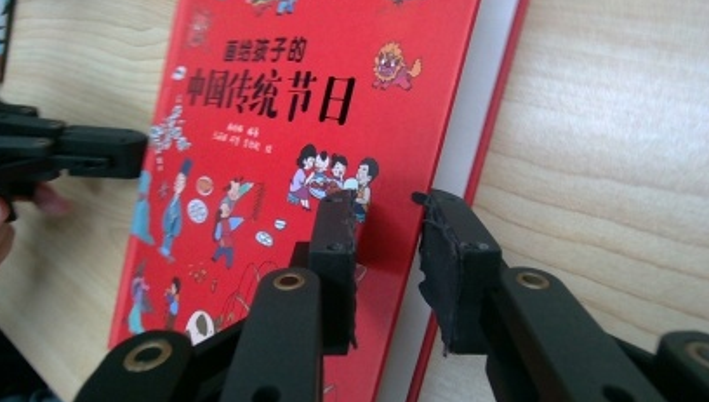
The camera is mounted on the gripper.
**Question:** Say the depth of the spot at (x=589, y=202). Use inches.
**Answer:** Close to 4.7 inches.

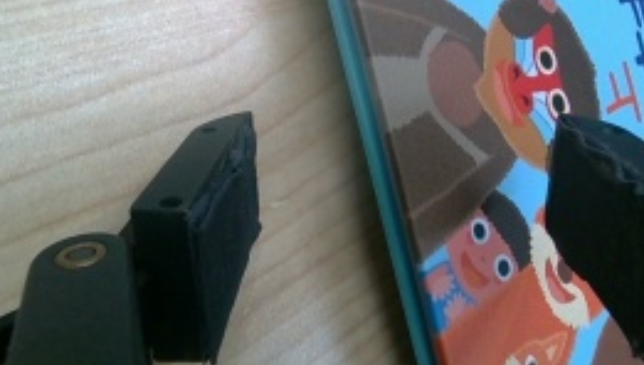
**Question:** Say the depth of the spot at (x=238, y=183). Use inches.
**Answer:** Close to 3.1 inches.

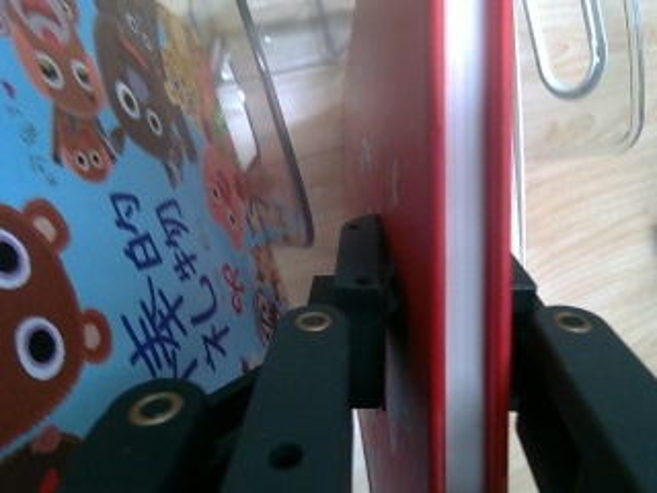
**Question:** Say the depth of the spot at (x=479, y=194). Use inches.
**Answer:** Close to 2.6 inches.

